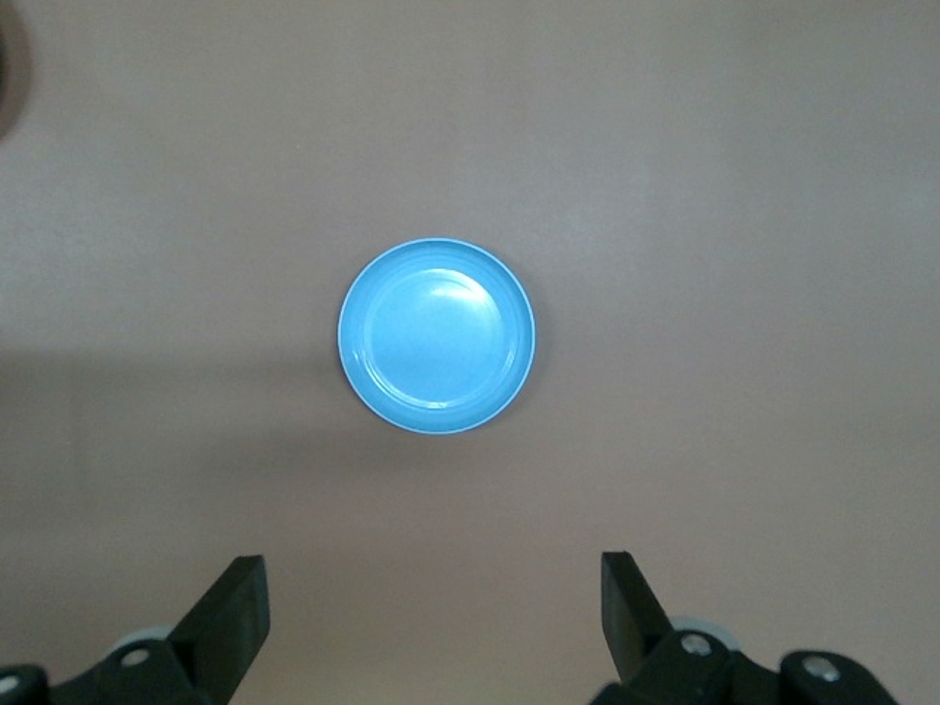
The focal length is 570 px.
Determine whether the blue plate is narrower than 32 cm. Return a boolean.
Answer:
True
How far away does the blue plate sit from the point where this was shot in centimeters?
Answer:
58.4 cm
